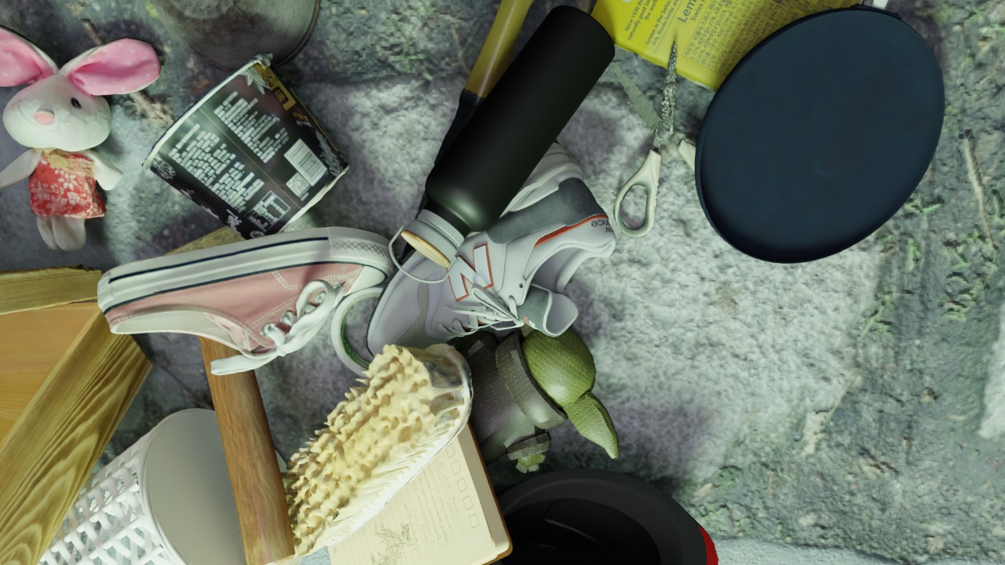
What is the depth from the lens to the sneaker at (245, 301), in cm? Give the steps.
Opposite edges: (110, 327), (393, 271)
Physical size parallel to the image plane ~ 23.0 cm
Size in pixels = sqrt((393 - 110)**2 + (327 - 271)**2) = 288 px
Focal length ~ 720 px
Distance = focal length * physical size / size in pixels = 720 * 23.0 / 288 = 57.5 cm
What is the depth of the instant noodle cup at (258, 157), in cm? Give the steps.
Opposite edges: (143, 167), (271, 63)
Physical size parallel to the image plane ~ 13.6 cm
Size in pixels = sqrt((271 - 143)**2 + (167 - 63)**2) = 165 px
Distance = focal length * physical size / size in pixels = 720 * 13.6 / 165 = 59.3 cm
